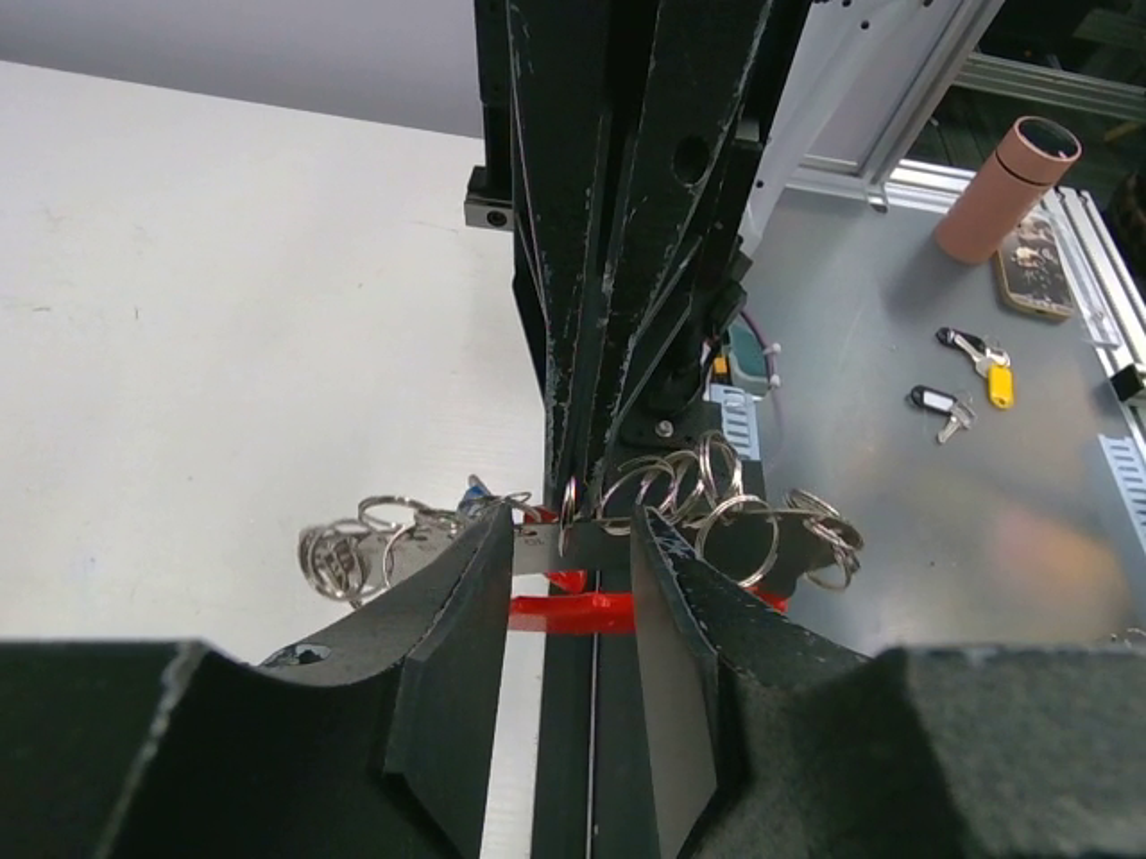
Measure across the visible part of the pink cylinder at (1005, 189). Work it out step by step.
Real size ≈ 6.1 cm
Edges: (981, 168), (1028, 210)
Size in pixels = √((1028 - 981)² + (210 - 168)²) = 63 px
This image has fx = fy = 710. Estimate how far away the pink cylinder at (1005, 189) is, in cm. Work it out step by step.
Depth = focal length · real size / size in pixels = 710 · 6.1 / 63 = 68.7 cm
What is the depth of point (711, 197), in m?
0.17
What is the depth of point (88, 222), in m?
0.58
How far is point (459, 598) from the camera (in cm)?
9.7
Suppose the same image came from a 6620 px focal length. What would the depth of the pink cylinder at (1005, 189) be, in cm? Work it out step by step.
Depth = focal length · real size / size in pixels = 6620 · 6.1 / 63 = 641.0 cm
